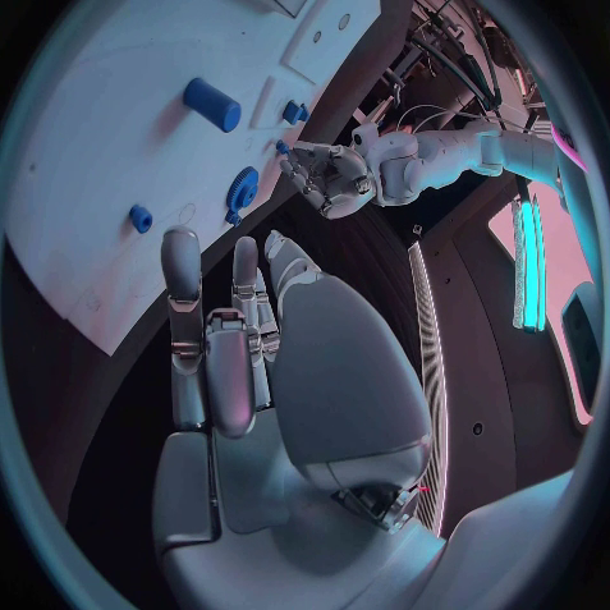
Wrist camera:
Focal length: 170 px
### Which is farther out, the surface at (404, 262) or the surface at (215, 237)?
The surface at (404, 262)

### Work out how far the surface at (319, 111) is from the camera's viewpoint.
10.6 inches

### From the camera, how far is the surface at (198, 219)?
7.0 inches

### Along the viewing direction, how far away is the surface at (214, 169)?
5.8 inches

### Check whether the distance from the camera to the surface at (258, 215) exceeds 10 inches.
Yes

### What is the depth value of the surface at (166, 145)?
3.1 inches

